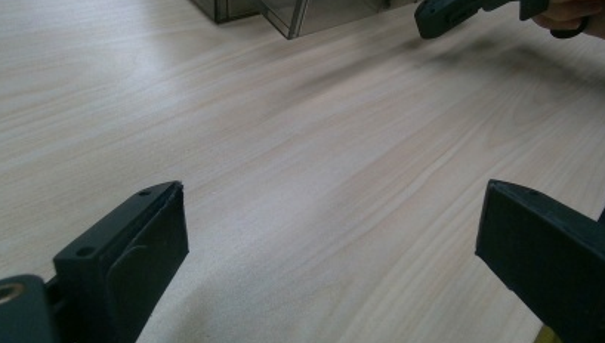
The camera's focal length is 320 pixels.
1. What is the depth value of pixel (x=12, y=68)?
It's roughly 16.7 centimeters from the lens.
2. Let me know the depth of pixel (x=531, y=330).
I'd say 14.2 centimeters.
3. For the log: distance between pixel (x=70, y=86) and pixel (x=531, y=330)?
Estimated: 25.5 centimeters.
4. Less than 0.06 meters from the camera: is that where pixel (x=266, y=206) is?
No
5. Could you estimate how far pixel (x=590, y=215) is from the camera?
Maybe 19.2 centimeters.
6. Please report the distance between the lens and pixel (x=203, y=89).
Depth: 18.8 centimeters.
